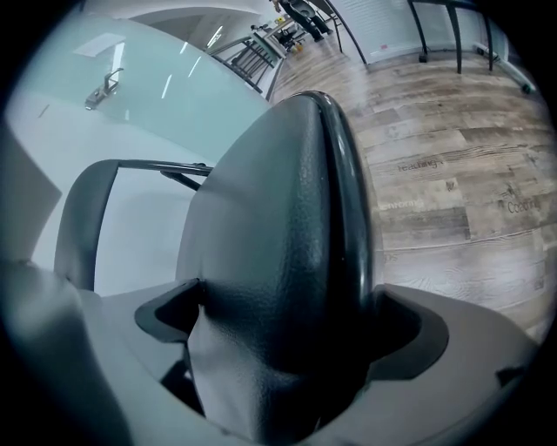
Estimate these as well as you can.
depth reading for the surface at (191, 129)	491 millimeters
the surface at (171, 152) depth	506 millimeters
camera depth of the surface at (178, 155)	534 millimeters
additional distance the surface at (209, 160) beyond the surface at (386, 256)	237 millimeters
